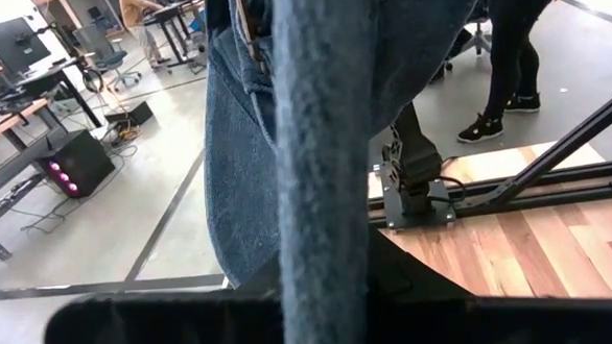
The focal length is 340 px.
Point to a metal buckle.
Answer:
(245,23)

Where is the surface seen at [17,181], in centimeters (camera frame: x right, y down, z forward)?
(-296.0, 10.2, 337.4)

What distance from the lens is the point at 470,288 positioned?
21.43 inches

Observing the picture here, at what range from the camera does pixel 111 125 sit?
433.1cm

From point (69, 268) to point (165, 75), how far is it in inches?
154.70

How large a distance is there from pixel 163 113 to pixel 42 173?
5.454ft

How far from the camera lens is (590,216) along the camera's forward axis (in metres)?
0.581

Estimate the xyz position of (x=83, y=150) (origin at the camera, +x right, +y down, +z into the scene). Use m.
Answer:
(-2.217, -0.213, 3.295)

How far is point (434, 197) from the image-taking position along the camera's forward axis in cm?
67.7

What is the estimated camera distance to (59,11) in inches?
173.37

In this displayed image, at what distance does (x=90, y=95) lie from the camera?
452.8cm

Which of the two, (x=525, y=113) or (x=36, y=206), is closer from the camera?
(x=525, y=113)

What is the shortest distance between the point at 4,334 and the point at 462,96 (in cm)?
359.9

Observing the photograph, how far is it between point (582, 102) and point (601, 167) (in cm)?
208.5

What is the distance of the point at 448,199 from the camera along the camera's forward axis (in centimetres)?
66.9

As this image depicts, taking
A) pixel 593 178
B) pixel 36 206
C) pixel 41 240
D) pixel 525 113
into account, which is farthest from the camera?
pixel 36 206

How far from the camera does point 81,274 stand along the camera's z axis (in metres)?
2.318

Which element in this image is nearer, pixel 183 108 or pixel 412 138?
pixel 412 138
